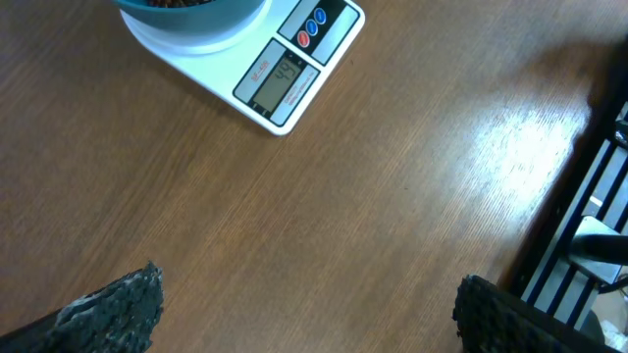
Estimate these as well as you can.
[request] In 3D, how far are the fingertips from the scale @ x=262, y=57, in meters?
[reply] 0.25 meters
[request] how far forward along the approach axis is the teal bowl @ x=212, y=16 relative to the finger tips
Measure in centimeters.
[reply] 19 centimeters
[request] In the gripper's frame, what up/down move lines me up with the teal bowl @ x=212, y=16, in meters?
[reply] up 0.08 meters
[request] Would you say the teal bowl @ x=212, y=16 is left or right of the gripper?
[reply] left
